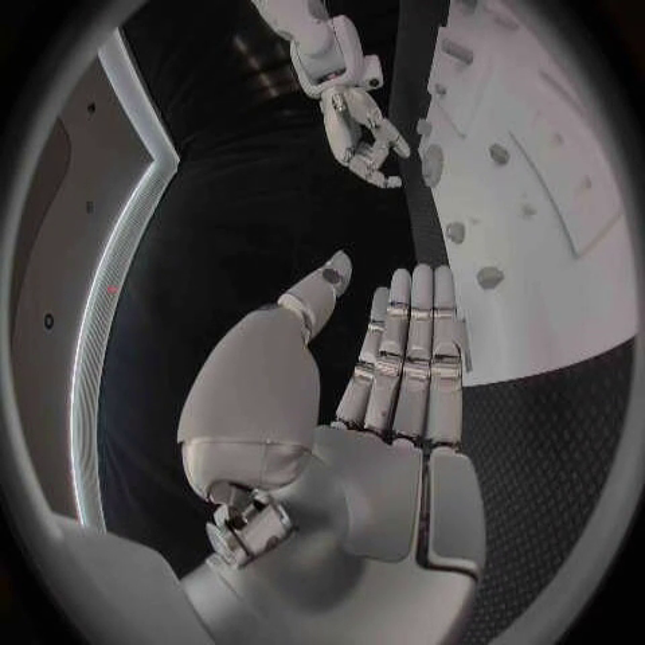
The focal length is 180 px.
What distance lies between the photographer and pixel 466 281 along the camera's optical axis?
0.568 ft

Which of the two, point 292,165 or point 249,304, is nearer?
point 249,304

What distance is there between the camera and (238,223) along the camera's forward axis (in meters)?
0.829

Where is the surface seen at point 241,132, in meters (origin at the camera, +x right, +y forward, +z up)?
(-0.668, 1.083, 1.206)

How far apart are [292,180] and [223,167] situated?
61.9 cm

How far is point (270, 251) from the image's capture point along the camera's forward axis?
758 millimetres

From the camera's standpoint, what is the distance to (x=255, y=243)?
0.777 metres

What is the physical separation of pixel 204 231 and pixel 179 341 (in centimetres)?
50.2

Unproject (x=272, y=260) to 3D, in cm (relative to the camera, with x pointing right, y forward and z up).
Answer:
(-22.3, 74.4, 20.9)

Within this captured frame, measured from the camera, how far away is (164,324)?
0.675 meters

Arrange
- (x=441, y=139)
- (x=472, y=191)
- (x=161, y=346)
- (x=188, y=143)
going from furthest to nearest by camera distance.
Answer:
(x=188, y=143), (x=161, y=346), (x=441, y=139), (x=472, y=191)

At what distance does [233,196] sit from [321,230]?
1.956 ft

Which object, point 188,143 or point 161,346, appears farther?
point 188,143

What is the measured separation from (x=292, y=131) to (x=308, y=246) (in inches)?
36.86

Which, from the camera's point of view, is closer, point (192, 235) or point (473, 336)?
point (473, 336)

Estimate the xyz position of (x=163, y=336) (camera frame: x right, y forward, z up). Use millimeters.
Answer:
(-744, 654, -54)

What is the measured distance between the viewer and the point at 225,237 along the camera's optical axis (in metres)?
0.809

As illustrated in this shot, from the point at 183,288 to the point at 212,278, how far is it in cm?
18.1

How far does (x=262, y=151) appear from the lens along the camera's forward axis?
40.06 inches

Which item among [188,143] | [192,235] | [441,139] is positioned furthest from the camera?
[188,143]

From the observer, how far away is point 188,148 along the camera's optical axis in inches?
44.48

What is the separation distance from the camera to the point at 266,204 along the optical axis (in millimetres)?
848

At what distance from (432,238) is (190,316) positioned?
34.83 inches
